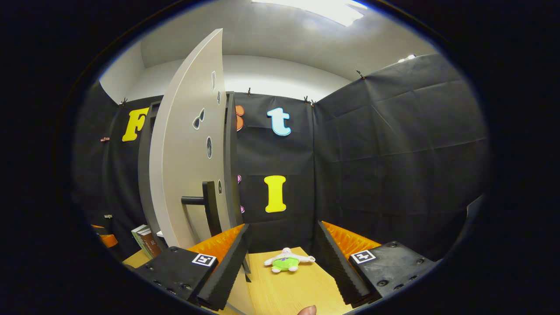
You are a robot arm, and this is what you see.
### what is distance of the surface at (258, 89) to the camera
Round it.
I'd say 1.12 meters.

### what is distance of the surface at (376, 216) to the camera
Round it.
I'd say 0.65 meters.

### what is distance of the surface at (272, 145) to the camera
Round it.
I'd say 1.09 meters.

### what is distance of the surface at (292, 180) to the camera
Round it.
I'd say 1.14 meters.

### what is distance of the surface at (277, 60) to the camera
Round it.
I'd say 1.33 meters.

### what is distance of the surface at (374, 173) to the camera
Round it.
I'd say 0.70 meters.

